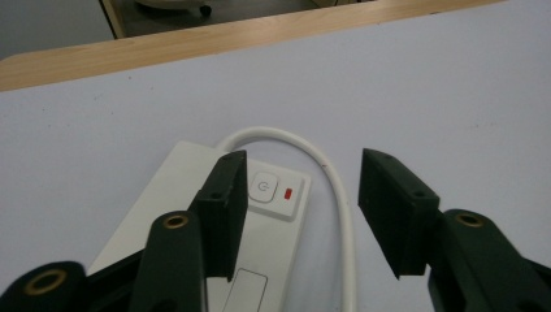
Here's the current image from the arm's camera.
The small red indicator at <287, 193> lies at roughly 6.0 inches from the camera.
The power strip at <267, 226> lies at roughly 5.6 inches from the camera.
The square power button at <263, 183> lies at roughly 6.1 inches from the camera.
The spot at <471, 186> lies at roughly 7.8 inches from the camera.
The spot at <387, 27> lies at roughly 13.3 inches from the camera.
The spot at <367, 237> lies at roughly 6.6 inches from the camera.
